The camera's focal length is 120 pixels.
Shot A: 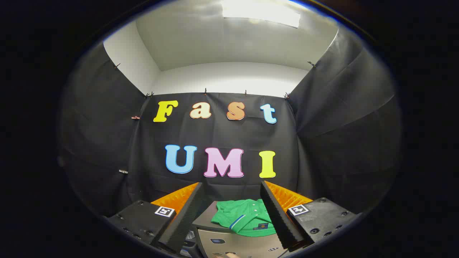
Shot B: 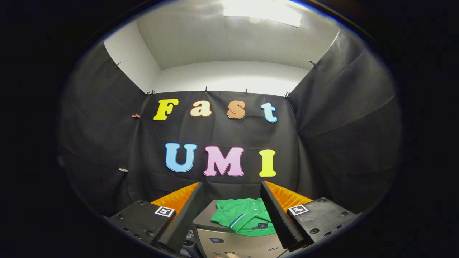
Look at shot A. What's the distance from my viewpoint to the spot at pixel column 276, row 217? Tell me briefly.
74 millimetres, roughly.
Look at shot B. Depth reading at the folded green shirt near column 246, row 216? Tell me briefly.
291 millimetres or so.
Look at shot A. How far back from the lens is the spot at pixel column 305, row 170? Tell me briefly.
About 872 millimetres.
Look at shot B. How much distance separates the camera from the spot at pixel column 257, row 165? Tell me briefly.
It's about 1020 millimetres away.
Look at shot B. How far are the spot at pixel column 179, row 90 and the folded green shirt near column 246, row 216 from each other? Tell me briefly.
Approximately 2200 millimetres.
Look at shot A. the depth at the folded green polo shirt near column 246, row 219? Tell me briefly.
Roughly 283 millimetres from the viewpoint.
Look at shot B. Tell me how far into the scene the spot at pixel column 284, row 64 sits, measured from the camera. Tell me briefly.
That's 2202 millimetres.
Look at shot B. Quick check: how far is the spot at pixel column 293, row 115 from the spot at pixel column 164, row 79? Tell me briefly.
Close to 2538 millimetres.
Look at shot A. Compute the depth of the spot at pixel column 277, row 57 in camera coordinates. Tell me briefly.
Estimated at 1959 millimetres.
